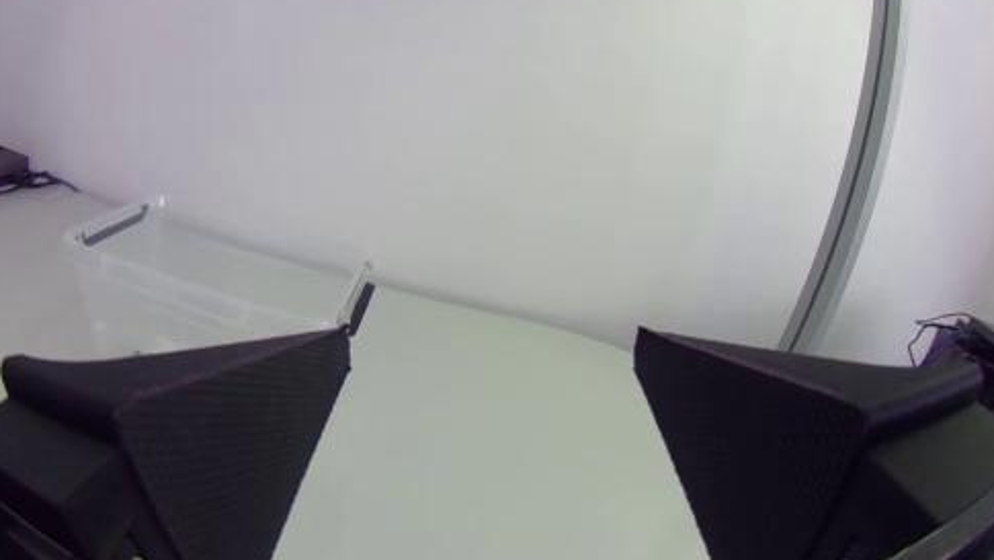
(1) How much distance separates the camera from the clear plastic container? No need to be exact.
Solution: 28 cm.
